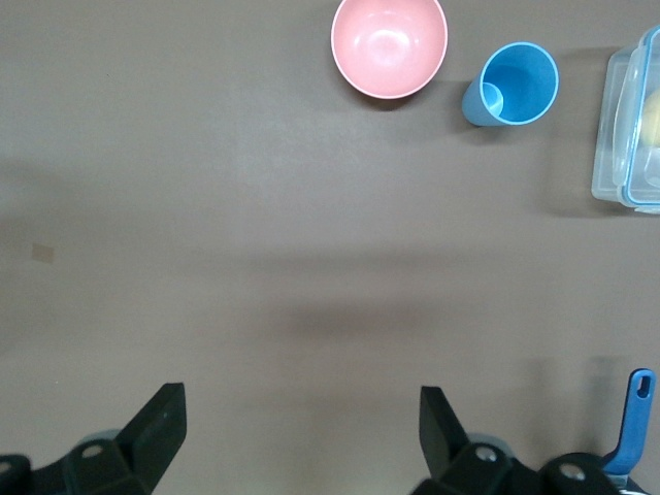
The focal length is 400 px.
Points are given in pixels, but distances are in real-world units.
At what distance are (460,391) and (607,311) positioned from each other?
23.8 centimetres

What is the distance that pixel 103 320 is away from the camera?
0.569 meters

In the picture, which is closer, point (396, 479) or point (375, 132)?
point (375, 132)

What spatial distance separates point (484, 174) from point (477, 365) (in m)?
0.273

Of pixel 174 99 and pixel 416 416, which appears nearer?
pixel 174 99

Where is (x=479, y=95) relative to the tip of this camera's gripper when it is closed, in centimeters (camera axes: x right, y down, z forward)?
(17.0, -22.7, 26.7)

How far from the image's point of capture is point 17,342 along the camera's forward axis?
576 millimetres

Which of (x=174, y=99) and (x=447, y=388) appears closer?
(x=174, y=99)

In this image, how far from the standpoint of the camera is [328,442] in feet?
1.962

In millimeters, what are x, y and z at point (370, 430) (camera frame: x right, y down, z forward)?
(57, 271, 594)

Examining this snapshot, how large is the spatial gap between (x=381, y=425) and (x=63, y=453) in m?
0.486

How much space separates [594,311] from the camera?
56.4 cm

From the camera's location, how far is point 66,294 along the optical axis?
56.4 centimetres

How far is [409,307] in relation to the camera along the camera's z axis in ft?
1.850

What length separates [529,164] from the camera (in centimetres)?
53.3

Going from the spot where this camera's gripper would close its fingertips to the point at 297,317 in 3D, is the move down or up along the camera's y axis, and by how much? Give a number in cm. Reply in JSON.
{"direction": "down", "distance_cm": 3.7}

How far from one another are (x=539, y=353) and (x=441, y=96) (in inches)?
15.28

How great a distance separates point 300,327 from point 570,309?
1.265 feet

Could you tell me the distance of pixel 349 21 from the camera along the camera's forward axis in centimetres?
47.6

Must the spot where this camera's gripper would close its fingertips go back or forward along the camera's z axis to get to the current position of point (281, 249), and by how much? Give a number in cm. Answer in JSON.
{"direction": "forward", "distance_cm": 38.7}

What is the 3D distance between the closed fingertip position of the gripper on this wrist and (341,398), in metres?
0.453

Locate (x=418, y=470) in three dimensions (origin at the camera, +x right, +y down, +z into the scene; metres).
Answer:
(0.131, 0.339, 0.605)

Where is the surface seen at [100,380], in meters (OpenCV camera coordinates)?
(-0.343, 0.193, 0.584)

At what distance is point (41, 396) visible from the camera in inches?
23.19

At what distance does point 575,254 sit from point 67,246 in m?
0.710
